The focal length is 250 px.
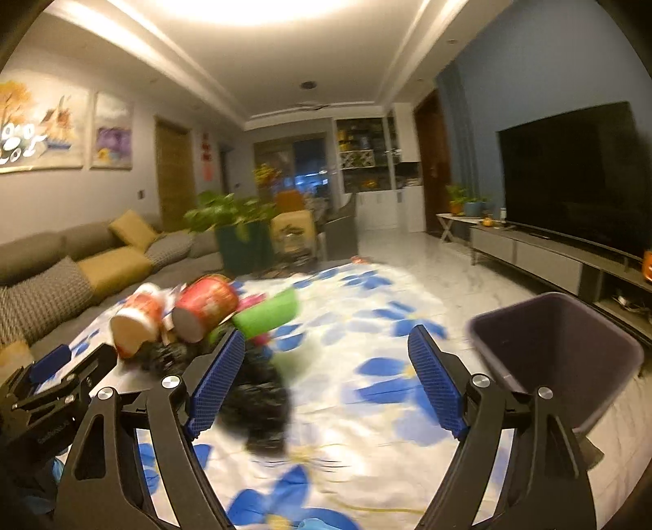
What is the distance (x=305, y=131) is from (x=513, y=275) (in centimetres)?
455.0

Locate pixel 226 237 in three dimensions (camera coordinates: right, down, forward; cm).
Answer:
(-27.8, -8.5, 66.7)

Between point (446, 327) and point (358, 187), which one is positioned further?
point (358, 187)

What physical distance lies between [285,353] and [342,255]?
6.401 ft

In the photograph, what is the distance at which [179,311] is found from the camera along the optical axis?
256 mm

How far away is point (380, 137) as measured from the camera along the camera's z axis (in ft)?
14.85

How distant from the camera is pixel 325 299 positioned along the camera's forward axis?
405 millimetres

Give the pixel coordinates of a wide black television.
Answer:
[570, 175]

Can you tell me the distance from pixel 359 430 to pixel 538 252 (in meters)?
1.66

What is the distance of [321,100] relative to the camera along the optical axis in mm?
3869

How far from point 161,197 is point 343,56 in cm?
287.7

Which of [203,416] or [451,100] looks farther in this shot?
[451,100]

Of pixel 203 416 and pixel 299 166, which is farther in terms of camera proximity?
pixel 299 166

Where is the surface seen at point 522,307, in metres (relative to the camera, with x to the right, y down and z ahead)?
(0.299, 0.061, 0.293)

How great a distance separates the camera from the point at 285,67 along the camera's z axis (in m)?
2.56

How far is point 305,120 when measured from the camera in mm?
4544

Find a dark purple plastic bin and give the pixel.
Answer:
(562, 354)

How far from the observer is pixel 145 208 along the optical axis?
84.31 inches

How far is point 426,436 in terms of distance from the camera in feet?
0.47
